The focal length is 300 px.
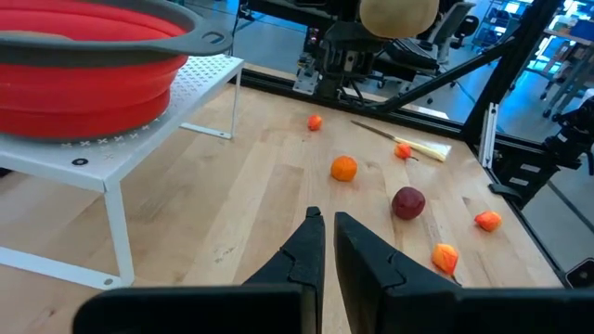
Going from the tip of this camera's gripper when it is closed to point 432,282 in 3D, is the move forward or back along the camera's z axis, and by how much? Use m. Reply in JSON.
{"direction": "back", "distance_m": 0.050}

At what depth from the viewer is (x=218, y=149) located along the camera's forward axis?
489mm

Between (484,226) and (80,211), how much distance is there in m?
0.545

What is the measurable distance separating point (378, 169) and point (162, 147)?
14.34 inches

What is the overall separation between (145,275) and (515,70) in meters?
0.766

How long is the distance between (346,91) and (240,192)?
49.0cm

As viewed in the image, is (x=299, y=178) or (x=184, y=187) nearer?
(x=184, y=187)

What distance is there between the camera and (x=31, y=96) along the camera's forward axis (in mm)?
169

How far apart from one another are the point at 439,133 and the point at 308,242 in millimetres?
750

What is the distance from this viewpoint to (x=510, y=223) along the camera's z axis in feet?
1.612

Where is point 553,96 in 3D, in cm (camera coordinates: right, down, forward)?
(361.2, -104.0, 422.3)

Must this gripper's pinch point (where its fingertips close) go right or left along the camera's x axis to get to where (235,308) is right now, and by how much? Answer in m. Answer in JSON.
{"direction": "left", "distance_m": 0.018}

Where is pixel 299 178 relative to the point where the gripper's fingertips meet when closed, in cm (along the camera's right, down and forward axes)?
(-1.0, -0.6, 36.3)

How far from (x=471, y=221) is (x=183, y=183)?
0.442 metres

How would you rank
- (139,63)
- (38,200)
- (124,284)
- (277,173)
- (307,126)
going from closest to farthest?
(139,63) < (124,284) < (38,200) < (277,173) < (307,126)

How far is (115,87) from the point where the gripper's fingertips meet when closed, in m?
0.163

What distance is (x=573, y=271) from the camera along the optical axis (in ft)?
1.285

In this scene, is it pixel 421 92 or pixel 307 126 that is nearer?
pixel 307 126

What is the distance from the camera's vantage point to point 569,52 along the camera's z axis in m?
4.165

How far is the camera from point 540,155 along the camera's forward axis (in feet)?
2.385

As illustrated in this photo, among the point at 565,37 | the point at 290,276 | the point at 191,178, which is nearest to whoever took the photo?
the point at 290,276

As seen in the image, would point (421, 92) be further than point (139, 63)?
Yes

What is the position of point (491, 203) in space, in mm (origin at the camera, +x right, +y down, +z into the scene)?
(340, 59, 528)

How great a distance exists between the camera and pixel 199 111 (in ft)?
1.893

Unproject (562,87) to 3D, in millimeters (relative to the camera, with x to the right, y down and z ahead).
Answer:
(3659, -1145, 4129)

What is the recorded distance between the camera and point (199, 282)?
296 mm

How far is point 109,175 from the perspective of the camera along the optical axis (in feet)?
0.649
